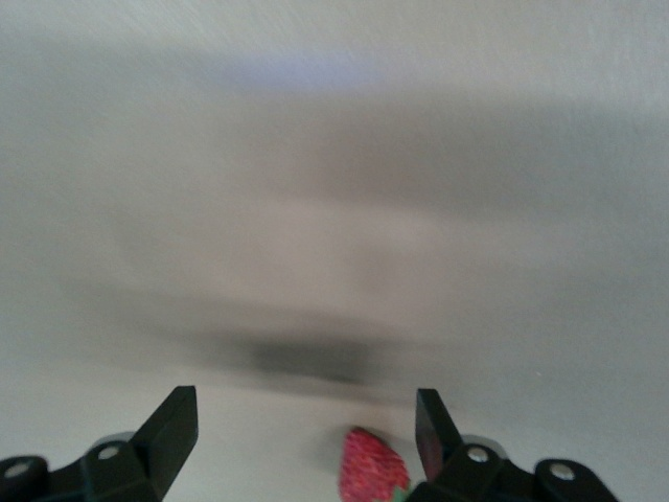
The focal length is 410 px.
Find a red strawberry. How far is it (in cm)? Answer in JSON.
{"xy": [372, 471], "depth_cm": 17.6}
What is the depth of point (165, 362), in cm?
17.9
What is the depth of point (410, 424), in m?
0.185
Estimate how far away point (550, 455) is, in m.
0.189
